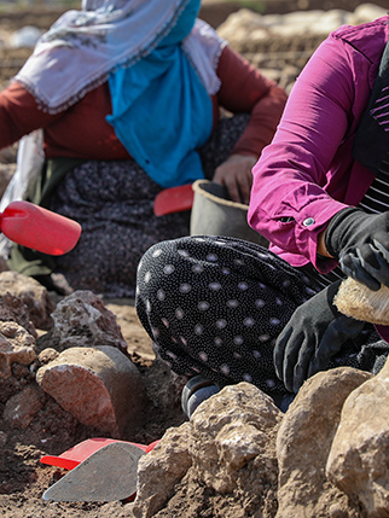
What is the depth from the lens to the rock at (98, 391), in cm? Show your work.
Opposite edges: (60, 353), (140, 424)
Real size across the line of sight ~ 28.8 cm
Size in pixels = sqrt((140 - 60)**2 + (424 - 353)**2) = 107 px
Focal length ~ 900 px
Depth = focal length * real size / size in pixels = 900 * 28.8 / 107 = 242.2 cm
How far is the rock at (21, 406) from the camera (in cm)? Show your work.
Opposite edges: (38, 387), (8, 425)
Real size across the line of sight ~ 13.1 cm
Size in pixels = sqrt((38 - 8)**2 + (425 - 387)**2) = 48 px
Depth = focal length * real size / size in pixels = 900 * 13.1 / 48 = 245.6 cm
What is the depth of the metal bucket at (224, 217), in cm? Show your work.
Opposite edges: (190, 235), (261, 235)
Real size across the line of sight ~ 23.3 cm
Size in pixels = 261 - 190 = 71 px
Depth = focal length * real size / size in pixels = 900 * 23.3 / 71 = 295.4 cm
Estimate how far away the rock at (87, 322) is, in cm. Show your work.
Opposite edges: (46, 345), (127, 345)
Real size across the line of sight ~ 24.7 cm
Size in pixels = 127 - 46 = 81 px
Depth = focal length * real size / size in pixels = 900 * 24.7 / 81 = 274.4 cm
